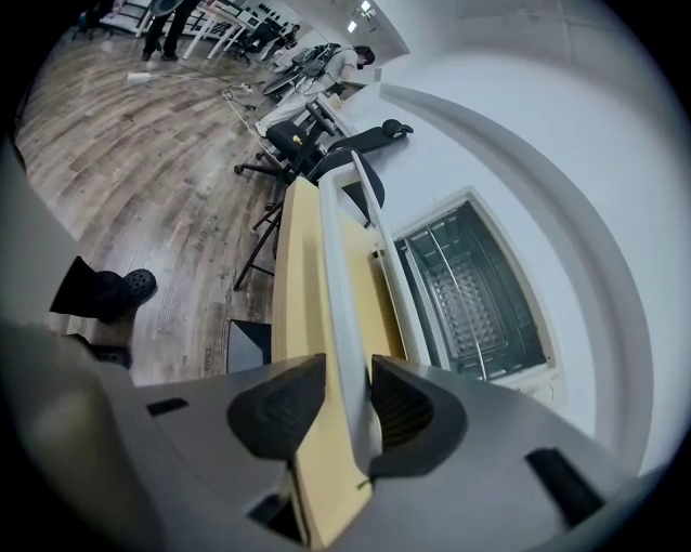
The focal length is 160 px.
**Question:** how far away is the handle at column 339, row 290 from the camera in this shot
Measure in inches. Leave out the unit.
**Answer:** 4.6

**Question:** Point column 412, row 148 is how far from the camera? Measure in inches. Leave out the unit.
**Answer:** 36.8

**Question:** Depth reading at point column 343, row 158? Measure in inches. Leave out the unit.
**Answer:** 25.5

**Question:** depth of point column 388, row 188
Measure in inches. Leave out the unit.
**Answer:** 38.1

